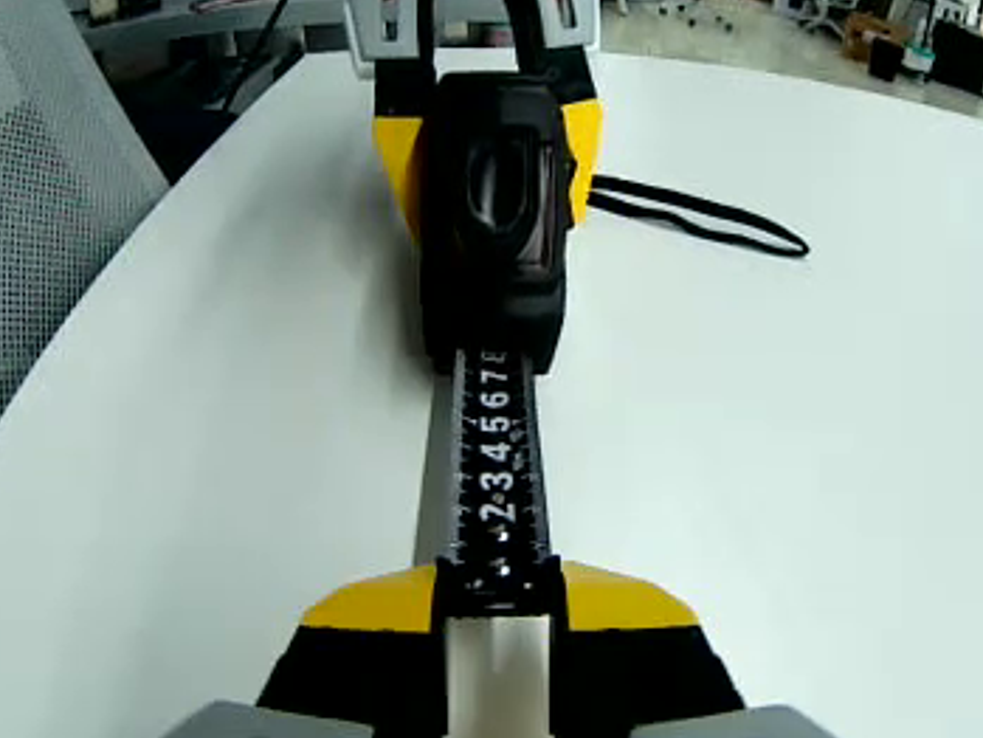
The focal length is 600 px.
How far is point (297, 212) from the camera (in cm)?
28.2
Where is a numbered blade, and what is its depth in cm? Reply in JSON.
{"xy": [499, 519], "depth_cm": 13.0}
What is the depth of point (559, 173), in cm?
17.9
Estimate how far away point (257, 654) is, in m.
0.12
